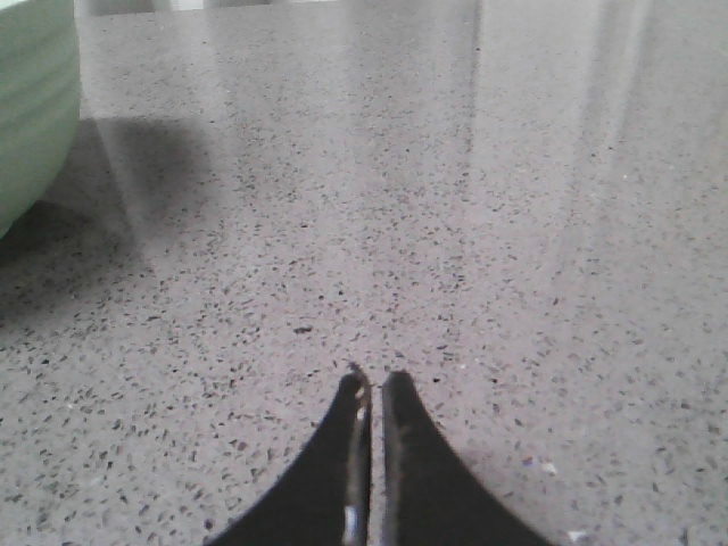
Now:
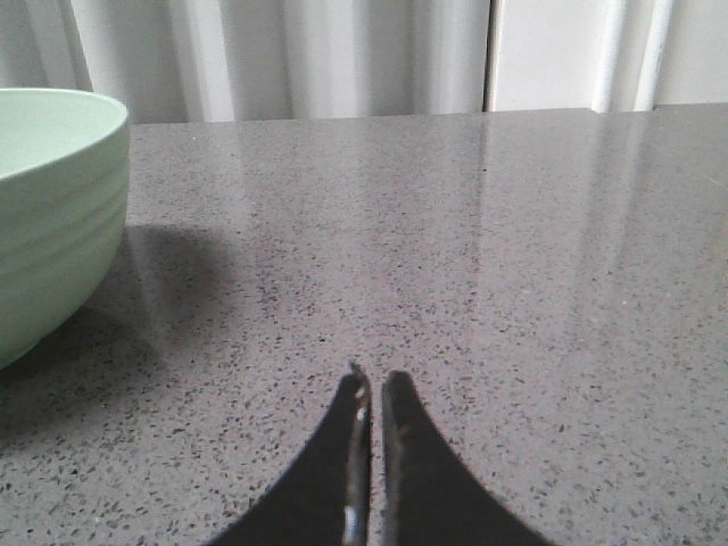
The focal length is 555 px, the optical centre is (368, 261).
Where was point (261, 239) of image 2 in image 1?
[236, 128]
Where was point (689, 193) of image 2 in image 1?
[697, 66]
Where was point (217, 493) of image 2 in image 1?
[197, 375]
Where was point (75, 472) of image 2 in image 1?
[46, 362]
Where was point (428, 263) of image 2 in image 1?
[416, 146]
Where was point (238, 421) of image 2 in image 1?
[216, 307]
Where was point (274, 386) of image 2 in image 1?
[254, 272]
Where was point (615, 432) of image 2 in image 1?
[612, 303]
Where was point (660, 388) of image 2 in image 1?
[660, 259]
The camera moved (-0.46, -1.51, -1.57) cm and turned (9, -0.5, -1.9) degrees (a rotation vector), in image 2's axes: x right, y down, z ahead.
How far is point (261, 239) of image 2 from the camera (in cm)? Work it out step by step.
In image 1: (236, 128)
Lens distortion: small
With the camera's turn undone = (236, 128) rotated by (-9, 0.5, 1.9) degrees = (247, 214)
Shift in y = 214 − 239 = -25 px
Pixels from centre = 214 − 261 = -47 px
Depth = (focal length × move down − pixels from centre × move ahead) / shift = (555 × (-1.51) − (-47) × (-1.57)) / (-25) = (-838.05 − 73.79) / (-25) = -911.84 / (-25) = 36.5 cm
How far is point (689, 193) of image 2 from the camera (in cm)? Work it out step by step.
In image 1: (697, 66)
Lens distortion: small
With the camera's turn undone = (697, 66) rotated by (-9, 0.5, 1.9) degrees = (695, 169)
Shift in y = 169 − 193 = -24 px
Pixels from centre = 169 − 261 = -92 px
Depth = (focal length × move down − pixels from centre × move ahead) / shift = (555 × (-1.51) − (-92) × (-1.57)) / (-24) = (-838.05 − 144.44) / (-24) = -982.49 / (-24) = 40.9 cm
